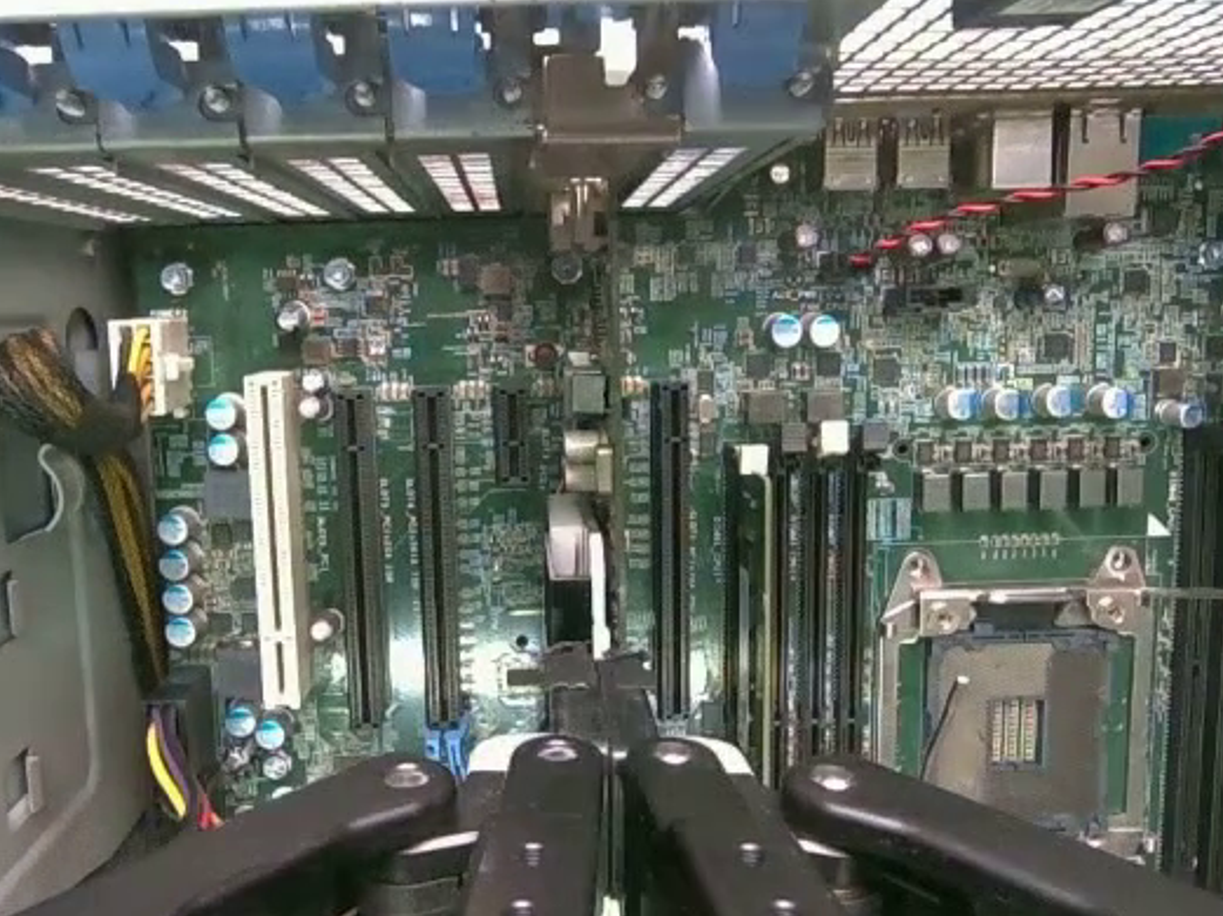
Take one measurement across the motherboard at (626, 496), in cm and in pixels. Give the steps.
Actual size ≈ 27.7 cm
Edges: (155, 483), (1185, 513)
Apparent size = √((1185 - 155)² + (513 - 483)²) = 1030 px
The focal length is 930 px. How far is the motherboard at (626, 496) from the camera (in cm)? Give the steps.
Distance = focal length × actual size / apparent size = 930 × 27.7 / 1030 = 25.0 cm
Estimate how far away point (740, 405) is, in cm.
24.4
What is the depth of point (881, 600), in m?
0.250
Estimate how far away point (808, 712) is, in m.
0.251
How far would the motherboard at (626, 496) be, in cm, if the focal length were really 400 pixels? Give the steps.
Distance = focal length × actual size / apparent size = 400 × 27.7 / 1030 = 10.8 cm
